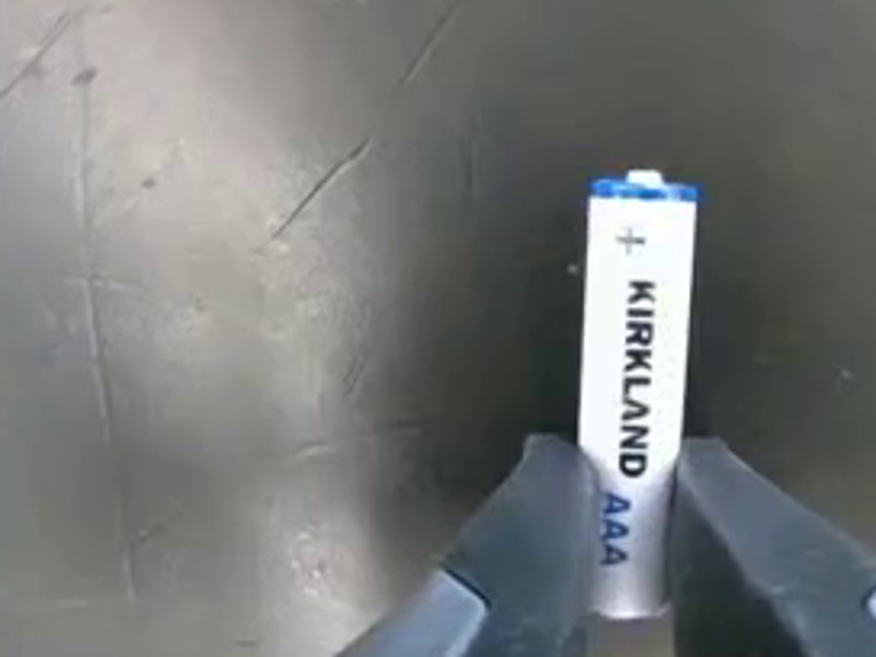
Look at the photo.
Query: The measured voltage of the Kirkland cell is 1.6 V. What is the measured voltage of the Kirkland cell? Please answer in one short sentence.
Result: The measured voltage of the Kirkland cell is 1.6 V.
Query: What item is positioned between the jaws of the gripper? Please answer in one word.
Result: Battery
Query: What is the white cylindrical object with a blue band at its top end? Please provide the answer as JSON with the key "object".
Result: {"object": "AAA battery"}
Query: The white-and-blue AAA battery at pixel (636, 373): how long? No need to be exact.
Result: 4 cm.
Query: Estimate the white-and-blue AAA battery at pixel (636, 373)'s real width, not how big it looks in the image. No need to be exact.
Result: 1 cm.
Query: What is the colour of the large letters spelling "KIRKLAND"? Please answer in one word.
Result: Black
